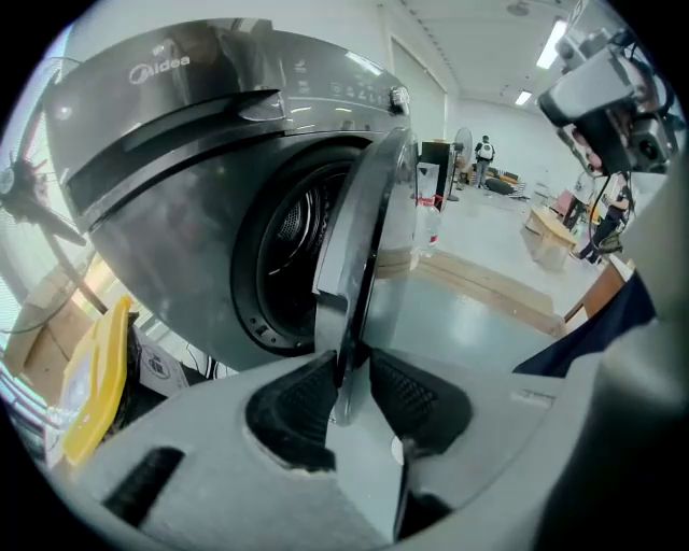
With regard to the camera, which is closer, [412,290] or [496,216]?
[412,290]

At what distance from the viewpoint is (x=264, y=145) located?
123 millimetres

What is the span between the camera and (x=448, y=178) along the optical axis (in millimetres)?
1915

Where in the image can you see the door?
(362, 248)

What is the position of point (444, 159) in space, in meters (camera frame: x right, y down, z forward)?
(1.275, -1.521, 1.732)

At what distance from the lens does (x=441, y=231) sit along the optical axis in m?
1.84

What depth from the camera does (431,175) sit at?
1.29 metres

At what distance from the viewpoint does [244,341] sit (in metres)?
0.20

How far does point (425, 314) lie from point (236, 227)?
0.92m

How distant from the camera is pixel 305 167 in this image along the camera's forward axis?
174 mm

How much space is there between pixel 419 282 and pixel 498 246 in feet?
5.03

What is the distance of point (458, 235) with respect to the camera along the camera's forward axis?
5.840 feet

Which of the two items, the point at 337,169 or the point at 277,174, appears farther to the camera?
the point at 337,169

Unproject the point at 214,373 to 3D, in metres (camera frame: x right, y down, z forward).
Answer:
(-0.652, 0.493, 0.580)

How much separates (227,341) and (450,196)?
3818 mm

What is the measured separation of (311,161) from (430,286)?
3.358 feet

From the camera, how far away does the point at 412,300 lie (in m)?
0.91

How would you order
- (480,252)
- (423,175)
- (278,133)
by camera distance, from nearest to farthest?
(278,133) < (423,175) < (480,252)
